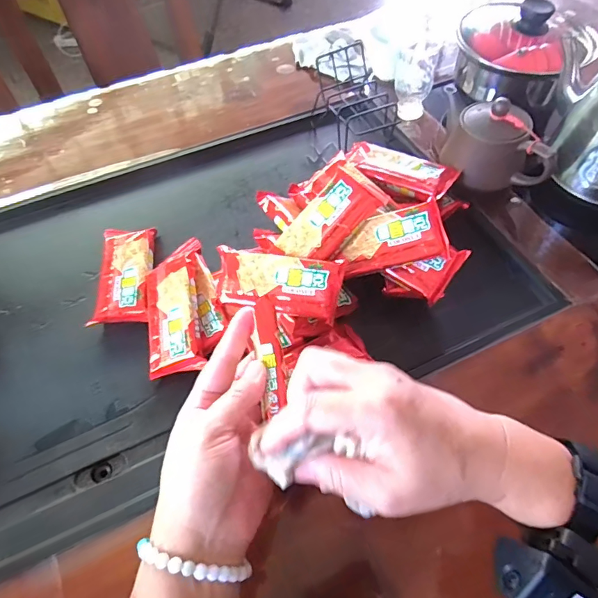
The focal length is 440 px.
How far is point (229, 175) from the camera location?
55.2 centimetres

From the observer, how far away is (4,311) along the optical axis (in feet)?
1.467

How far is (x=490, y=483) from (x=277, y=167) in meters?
0.435

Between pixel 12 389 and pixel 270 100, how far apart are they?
48.4 cm

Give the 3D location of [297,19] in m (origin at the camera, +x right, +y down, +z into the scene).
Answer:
(-0.006, -1.480, 2.328)

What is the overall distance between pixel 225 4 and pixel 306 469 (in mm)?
2777

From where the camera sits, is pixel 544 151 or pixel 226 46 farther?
pixel 226 46

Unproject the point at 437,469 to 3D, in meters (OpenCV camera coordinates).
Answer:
(0.074, 0.091, 0.236)

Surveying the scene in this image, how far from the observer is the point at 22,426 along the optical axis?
0.384m

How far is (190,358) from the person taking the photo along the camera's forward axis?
385 millimetres

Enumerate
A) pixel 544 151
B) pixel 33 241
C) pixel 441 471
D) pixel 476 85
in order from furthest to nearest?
pixel 476 85 > pixel 33 241 > pixel 544 151 > pixel 441 471

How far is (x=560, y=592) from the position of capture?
0.741ft

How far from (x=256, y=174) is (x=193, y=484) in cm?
40.2

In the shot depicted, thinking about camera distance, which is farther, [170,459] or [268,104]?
[268,104]

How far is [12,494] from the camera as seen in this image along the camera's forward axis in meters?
0.352

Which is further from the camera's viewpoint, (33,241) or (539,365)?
(33,241)

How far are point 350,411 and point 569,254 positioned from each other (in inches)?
13.66

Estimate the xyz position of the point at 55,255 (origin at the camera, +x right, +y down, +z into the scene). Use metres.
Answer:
(-0.270, -0.048, 0.487)

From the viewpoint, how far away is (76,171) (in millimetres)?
559

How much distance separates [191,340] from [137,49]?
1.002m

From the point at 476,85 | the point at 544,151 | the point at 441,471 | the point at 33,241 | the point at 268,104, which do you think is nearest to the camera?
the point at 441,471

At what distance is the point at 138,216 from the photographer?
0.517m

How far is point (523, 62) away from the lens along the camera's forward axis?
50.3 centimetres
